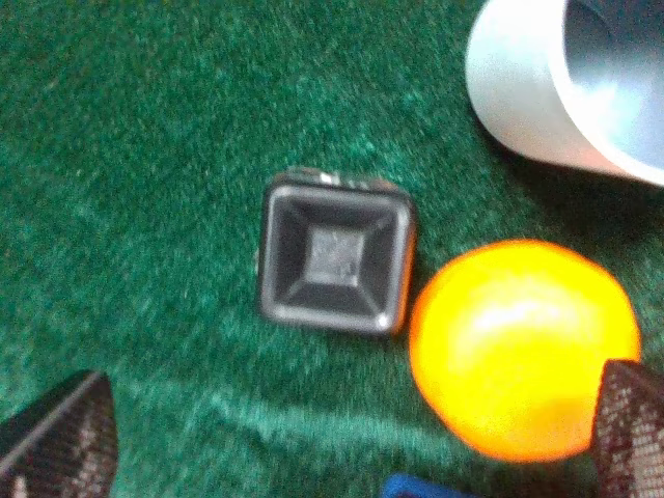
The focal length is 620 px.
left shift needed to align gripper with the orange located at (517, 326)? No
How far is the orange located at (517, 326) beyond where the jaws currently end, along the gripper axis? Approx. 6.7 centimeters
